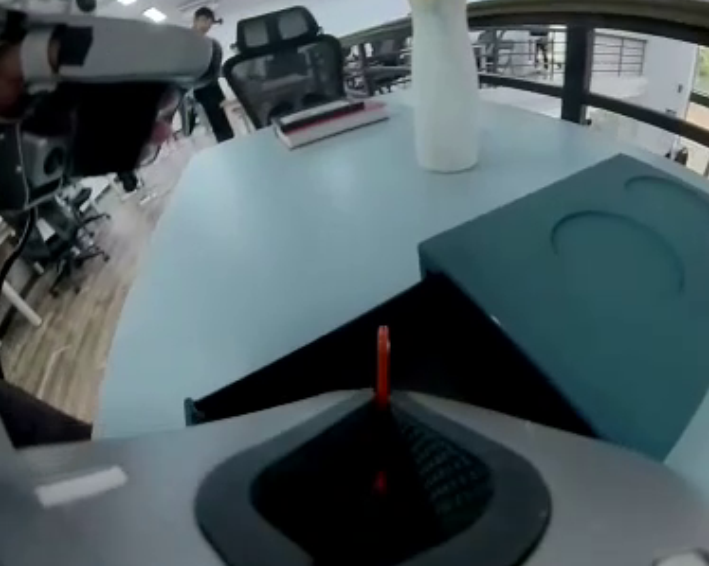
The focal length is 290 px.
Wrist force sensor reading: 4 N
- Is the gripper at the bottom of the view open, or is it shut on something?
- I can't tell for sure, because only a thin red tip and part of the dark housing are visible.
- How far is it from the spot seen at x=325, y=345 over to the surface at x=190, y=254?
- My estimate is 275 mm.
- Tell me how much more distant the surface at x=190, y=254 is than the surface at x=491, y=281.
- My estimate is 212 mm.
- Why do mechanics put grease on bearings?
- Grease reduces friction and wear between the moving parts.
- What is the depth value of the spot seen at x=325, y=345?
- 163 mm from the camera.
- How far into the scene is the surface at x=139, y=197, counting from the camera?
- 3082 mm from the camera.
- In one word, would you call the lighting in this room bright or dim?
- Bright
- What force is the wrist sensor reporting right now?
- 4 N
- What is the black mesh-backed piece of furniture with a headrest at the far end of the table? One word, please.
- Chair
